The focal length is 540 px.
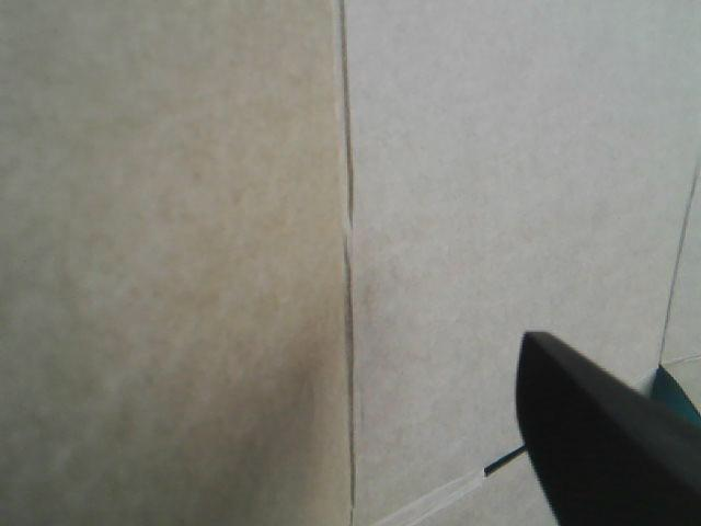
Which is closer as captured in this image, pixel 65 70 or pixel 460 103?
pixel 65 70

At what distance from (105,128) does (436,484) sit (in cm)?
16.3

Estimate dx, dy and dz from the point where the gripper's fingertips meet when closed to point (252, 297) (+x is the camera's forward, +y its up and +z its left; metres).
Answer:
(0.011, 0.017, 0.024)

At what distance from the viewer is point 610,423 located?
84 millimetres

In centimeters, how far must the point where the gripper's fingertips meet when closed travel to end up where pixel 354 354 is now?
3.6

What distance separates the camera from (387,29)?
0.13 metres

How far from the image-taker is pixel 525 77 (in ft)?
0.54

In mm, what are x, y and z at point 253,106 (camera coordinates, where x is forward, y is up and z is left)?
(119, 28, 20)

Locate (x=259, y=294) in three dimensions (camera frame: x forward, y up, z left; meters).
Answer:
(0.131, -0.014, 0.021)

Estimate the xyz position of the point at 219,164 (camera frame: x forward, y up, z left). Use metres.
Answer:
(0.118, 0.015, 0.028)

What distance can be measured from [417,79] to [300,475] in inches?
4.52

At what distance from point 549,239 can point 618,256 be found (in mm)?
49

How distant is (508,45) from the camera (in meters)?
0.16

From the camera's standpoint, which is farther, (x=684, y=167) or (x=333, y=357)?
(x=684, y=167)

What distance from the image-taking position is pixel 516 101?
0.539ft

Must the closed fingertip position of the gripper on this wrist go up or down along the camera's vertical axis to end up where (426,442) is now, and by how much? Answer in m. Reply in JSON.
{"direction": "down", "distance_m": 0.039}

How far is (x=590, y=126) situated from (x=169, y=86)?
144 millimetres

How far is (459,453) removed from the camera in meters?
0.20

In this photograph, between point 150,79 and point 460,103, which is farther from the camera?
point 460,103

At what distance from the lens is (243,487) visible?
14.5 cm

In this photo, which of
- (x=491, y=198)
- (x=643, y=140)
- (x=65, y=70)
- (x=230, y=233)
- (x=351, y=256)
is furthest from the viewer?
(x=643, y=140)

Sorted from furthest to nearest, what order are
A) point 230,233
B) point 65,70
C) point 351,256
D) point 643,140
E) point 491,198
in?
point 643,140 → point 491,198 → point 351,256 → point 230,233 → point 65,70

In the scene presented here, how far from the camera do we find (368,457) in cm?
17.1

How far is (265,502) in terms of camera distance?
0.496 feet

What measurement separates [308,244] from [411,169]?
1.43 inches

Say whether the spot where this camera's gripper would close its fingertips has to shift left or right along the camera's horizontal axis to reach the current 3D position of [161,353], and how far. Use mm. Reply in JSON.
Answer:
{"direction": "left", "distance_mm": 40}

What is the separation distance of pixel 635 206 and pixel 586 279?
37mm
